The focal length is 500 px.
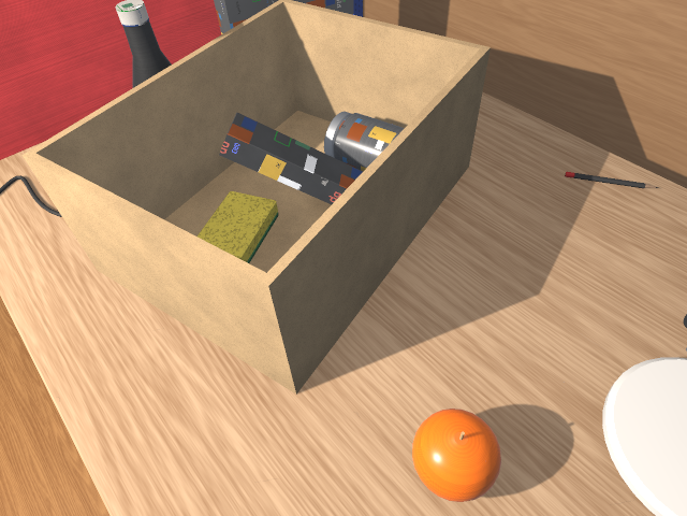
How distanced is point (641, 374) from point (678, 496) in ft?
0.34

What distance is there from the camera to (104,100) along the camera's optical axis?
807mm

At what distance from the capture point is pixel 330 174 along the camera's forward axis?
23.38 inches

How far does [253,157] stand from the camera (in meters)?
0.57

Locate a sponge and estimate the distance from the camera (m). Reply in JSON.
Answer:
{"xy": [240, 225], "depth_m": 0.597}

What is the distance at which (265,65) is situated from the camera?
27.32 inches

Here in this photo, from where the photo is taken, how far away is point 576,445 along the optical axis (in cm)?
43.7

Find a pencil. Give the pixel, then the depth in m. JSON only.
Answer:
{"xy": [608, 180], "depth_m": 0.653}

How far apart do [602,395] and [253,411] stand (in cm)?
32.8

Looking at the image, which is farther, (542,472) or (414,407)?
(414,407)

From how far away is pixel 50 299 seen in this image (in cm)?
57.2

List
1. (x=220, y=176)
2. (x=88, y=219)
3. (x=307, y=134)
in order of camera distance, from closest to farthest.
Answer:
(x=88, y=219) < (x=220, y=176) < (x=307, y=134)

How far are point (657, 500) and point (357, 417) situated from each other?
0.810ft

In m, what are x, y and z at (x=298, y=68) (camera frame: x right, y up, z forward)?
(-0.066, 0.281, 0.739)

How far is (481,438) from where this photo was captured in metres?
0.38

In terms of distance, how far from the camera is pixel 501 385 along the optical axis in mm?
478

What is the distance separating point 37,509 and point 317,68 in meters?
1.00

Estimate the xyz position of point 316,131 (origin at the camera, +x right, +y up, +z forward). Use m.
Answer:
(-0.042, 0.192, 0.760)

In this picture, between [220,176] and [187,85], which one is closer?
[187,85]

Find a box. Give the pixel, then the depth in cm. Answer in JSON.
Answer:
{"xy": [287, 159], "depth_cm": 57.4}
